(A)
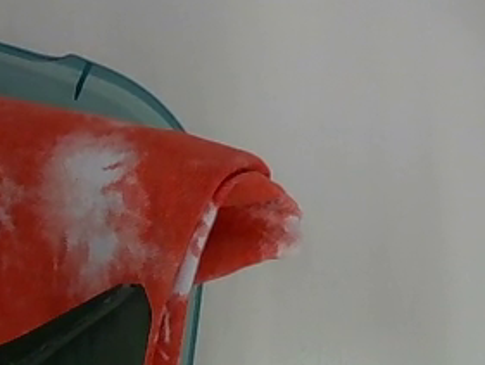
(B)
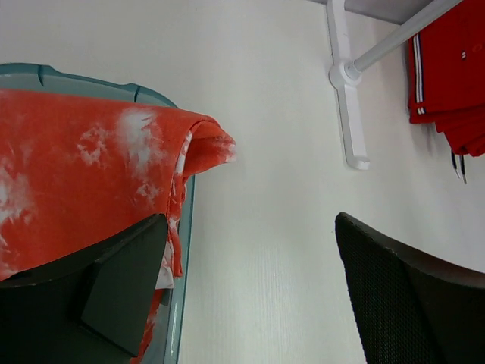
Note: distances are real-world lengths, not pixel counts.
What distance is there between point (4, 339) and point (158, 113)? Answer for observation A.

Approx. 5 inches.

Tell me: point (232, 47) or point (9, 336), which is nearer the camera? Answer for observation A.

Point (9, 336).

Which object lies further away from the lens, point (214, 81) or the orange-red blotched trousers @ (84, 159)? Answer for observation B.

Point (214, 81).

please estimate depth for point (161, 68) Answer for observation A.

Approx. 18 inches.

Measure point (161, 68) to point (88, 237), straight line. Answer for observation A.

Approx. 8 inches.

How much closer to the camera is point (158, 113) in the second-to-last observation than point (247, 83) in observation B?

5 inches.

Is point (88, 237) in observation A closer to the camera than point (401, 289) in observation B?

No.

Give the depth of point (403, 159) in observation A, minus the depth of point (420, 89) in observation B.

-3 inches.

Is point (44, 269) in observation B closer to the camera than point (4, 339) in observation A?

Yes.

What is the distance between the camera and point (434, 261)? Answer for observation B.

Approx. 3 inches.

